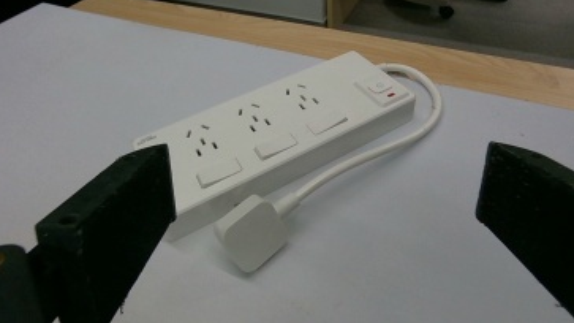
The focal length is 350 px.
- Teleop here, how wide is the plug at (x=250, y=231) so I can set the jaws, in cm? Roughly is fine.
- Around 4 centimetres across.
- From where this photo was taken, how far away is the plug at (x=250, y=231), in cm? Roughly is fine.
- Its depth is about 20 centimetres.
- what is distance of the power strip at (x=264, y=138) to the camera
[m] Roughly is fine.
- I'd say 0.26 metres.
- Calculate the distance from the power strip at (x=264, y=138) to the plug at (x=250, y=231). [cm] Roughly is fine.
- Around 8 centimetres.
